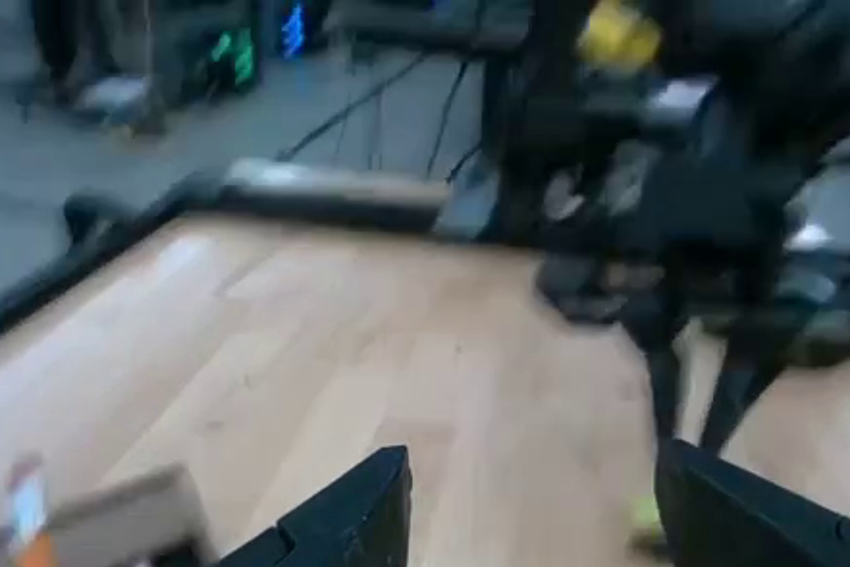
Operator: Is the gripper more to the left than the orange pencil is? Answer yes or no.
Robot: No.
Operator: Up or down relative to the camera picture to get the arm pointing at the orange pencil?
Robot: Down.
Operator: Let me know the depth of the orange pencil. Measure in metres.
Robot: 0.165 metres.
